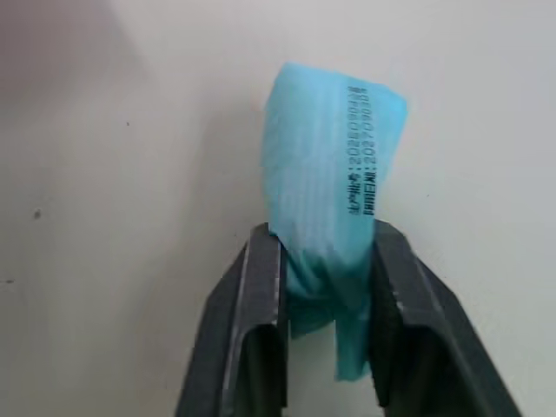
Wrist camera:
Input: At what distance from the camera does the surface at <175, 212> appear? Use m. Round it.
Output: 0.11
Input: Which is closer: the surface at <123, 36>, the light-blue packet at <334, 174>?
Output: light-blue packet at <334, 174>
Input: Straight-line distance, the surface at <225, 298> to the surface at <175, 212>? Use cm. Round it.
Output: 5
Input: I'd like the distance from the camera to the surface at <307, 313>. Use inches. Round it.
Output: 3
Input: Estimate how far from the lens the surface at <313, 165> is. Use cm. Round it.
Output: 8
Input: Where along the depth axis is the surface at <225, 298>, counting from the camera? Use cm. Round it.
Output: 6
